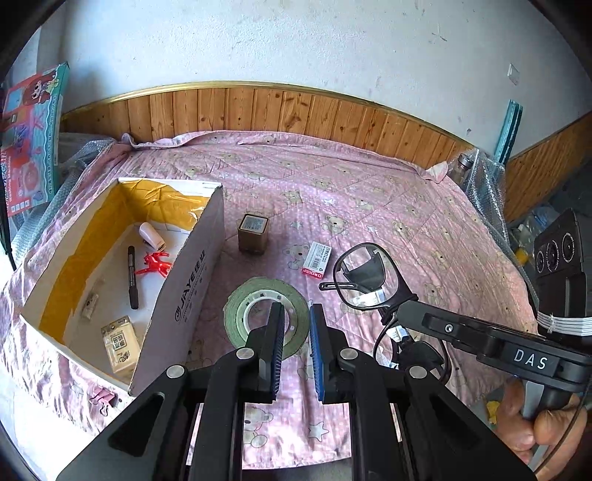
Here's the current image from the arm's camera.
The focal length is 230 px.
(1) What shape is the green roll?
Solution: A round ring
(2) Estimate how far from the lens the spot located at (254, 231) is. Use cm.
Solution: ~37.2 centimetres
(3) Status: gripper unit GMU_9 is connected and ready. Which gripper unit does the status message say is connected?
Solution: The connected gripper unit is GMU_9.
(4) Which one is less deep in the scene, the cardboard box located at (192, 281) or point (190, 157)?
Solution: The cardboard box located at (192, 281)
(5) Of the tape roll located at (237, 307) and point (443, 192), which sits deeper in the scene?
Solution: Point (443, 192)
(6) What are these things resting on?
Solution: They are resting on a pink quilted cloth with a printed pattern.
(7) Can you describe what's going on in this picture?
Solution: A robot gripper with two dark fingers reaches over a quilted cloth where a few small items and a large open box are laid out. On the right, a hand holds a second device with a black arm. Behind it all are wooden panelling and a pale wall.
